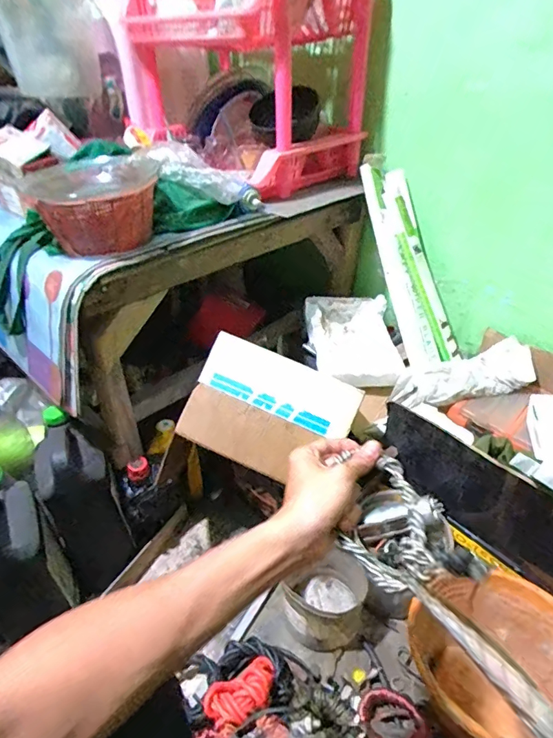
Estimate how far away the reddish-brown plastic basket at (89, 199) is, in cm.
72.1
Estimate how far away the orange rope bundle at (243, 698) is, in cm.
66.2
